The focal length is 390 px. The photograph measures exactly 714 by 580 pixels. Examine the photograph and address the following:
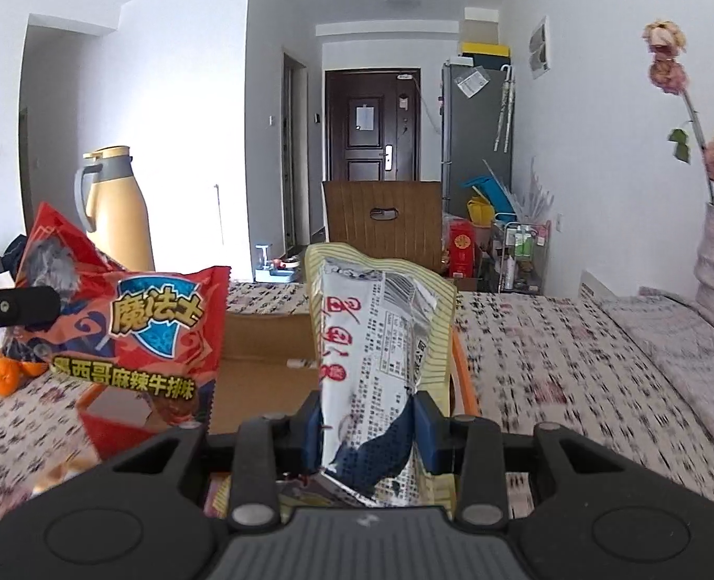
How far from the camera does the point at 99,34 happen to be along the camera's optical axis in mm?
2391

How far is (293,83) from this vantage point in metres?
3.73

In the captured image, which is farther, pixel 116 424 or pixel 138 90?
pixel 138 90

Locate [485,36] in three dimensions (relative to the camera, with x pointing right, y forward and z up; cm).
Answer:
(119.9, 300.9, 244.8)

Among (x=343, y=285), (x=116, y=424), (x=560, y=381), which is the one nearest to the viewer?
(x=343, y=285)

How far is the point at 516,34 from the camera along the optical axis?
7.607 ft

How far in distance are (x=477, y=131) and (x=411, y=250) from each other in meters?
2.04

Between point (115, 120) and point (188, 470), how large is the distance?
370.2 cm

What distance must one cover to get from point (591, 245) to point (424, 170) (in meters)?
3.48

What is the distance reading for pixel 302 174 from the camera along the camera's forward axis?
4.00m

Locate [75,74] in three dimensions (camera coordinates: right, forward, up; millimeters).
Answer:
(-2726, 2591, 2123)

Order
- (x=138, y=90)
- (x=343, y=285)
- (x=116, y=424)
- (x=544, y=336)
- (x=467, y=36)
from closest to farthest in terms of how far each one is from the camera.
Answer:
(x=343, y=285)
(x=116, y=424)
(x=544, y=336)
(x=138, y=90)
(x=467, y=36)

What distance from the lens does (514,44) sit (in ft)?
7.95

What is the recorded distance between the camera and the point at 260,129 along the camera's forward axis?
113.86 inches

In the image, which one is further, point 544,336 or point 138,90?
point 138,90

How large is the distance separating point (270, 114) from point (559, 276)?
8.619ft

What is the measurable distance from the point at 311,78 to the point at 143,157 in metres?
2.17

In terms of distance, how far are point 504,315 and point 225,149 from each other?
103.60 inches

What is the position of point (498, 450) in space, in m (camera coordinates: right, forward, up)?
(0.030, 0.074, -0.034)

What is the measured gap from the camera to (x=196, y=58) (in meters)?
2.45

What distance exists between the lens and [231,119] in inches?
101.92

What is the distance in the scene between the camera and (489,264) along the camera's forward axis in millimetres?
2196
